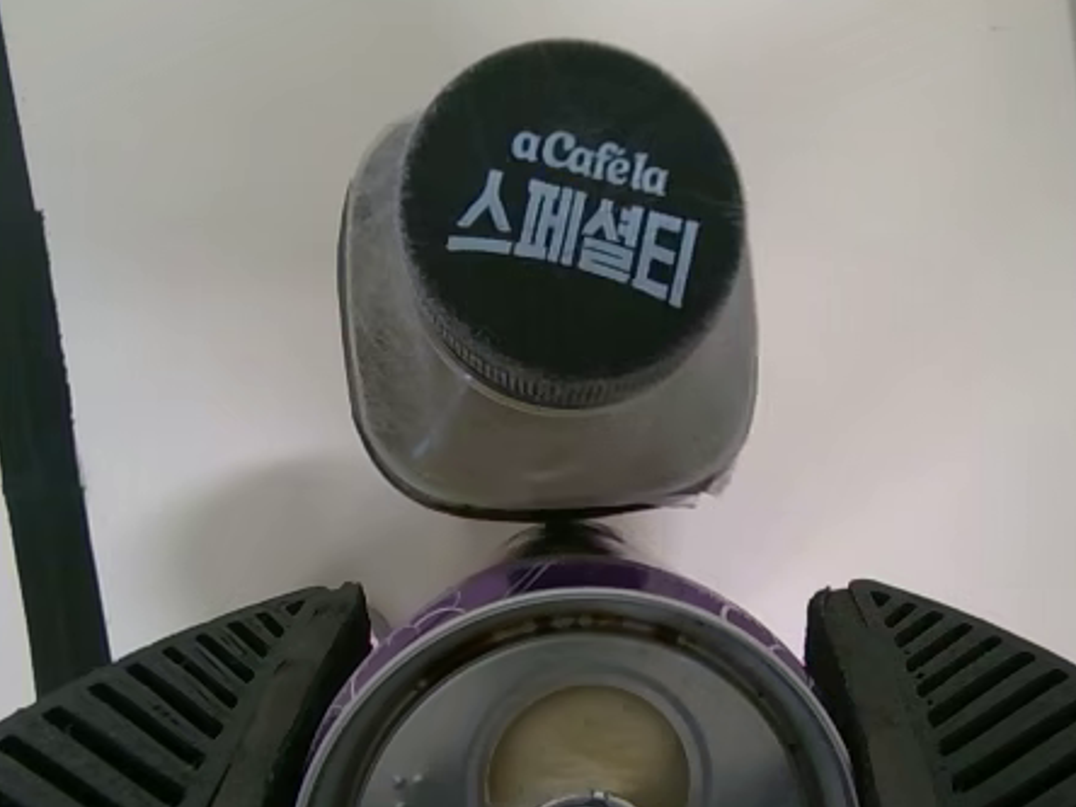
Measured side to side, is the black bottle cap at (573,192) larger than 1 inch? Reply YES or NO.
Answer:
YES
